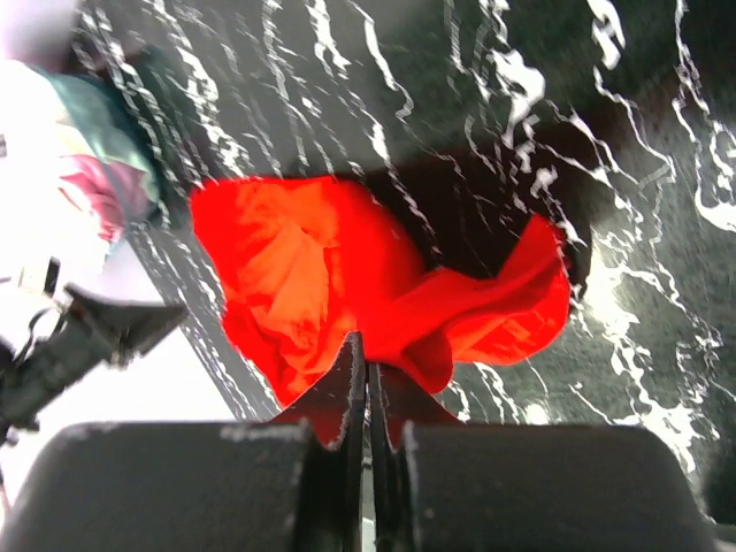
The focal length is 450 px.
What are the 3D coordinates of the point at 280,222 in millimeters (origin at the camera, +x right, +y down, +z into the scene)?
(-97, -61, 474)

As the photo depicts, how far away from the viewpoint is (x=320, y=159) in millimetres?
420

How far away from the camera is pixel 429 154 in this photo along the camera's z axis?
13.42 inches

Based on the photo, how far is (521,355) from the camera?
1.141 feet

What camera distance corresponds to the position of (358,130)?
374 millimetres

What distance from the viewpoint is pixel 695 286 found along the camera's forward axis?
0.864ft

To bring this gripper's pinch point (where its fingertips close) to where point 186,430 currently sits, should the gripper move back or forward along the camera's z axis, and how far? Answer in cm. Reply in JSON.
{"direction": "back", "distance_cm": 11.6}

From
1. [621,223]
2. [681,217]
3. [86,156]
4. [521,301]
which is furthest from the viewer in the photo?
[86,156]

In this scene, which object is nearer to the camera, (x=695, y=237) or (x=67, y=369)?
(x=695, y=237)

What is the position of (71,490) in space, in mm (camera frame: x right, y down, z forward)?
(-21, 14, 31)

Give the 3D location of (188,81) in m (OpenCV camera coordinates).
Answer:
(-0.207, -0.224, 0.500)

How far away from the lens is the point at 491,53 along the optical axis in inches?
10.87

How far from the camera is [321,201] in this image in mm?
399

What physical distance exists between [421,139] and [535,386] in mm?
225

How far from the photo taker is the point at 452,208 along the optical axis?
35.0cm

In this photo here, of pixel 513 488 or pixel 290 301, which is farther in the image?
pixel 290 301

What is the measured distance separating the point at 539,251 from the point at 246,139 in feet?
1.081

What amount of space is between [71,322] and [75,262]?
1.498 feet

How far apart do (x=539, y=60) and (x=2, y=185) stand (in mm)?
955

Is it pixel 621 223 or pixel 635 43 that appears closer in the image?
pixel 635 43

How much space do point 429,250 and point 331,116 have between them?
14.2 cm

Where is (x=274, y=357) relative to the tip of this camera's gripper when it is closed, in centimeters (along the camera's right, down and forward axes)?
(-12.0, 7.5, 40.8)

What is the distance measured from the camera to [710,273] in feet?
0.837

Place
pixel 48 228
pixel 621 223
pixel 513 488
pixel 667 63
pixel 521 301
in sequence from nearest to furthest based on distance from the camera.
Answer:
pixel 513 488, pixel 667 63, pixel 621 223, pixel 521 301, pixel 48 228

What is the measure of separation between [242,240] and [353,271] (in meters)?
0.192

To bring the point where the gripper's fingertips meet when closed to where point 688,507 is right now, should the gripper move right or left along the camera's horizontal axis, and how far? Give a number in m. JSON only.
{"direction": "right", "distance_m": 0.023}

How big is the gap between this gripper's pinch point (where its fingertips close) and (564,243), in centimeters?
20.8
